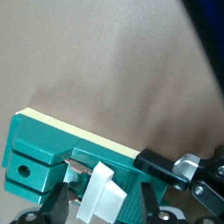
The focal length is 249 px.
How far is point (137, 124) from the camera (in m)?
0.184
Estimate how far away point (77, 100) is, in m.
0.189
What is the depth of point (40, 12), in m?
0.178
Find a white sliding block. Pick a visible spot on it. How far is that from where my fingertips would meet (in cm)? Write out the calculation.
Where the fingertips would meet: at (102, 198), depth ≈ 16.4 cm
White sliding block: at (100, 193), depth ≈ 15.3 cm
Forward = object depth − fingertip depth = 15.3 − 16.4 = -1.1 cm
Right of the fingertips ≈ -0.1 cm
Down from the fingertips ≈ -0.7 cm
Distance = √(forward² + right² + down²) = √((-1.1)² + (-0.1)² + (-0.7)²) = 1.3 cm
